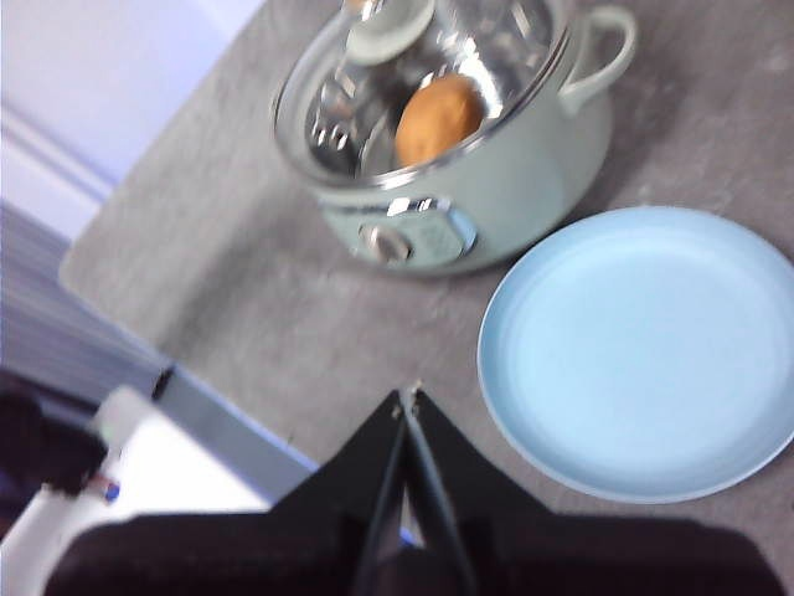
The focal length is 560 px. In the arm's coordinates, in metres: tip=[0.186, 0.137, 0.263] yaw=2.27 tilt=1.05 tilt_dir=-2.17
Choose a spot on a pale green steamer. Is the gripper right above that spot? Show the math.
Pale green steamer: pixel (496, 174)
Going straight down, the gripper lands at: (585, 577)
Offset right in the image ≈ 0.000 m
Offset up in the image ≈ 0.219 m
Image right, in the arm's axes = (cos(yaw), sin(yaw)) = (cos(2.27), sin(2.27)) = (-0.644, 0.765)
Image up, in the arm's axes = (-sin(yaw), cos(yaw)) = (-0.765, -0.644)
Move = offset right × image right + offset up × image up = 0.000 × (-0.644, 0.765) + 0.219 × (-0.765, -0.644) = (-0.168, -0.141) m
New position = tip + move = (0.186, 0.137) + (-0.168, -0.141) = (0.018, -0.004) m
Length of the move = √((-0.168)² + (-0.141)²) = 0.219 m
Lined up (within 0.02 m)? 0.219 ≥ 0.02, so no
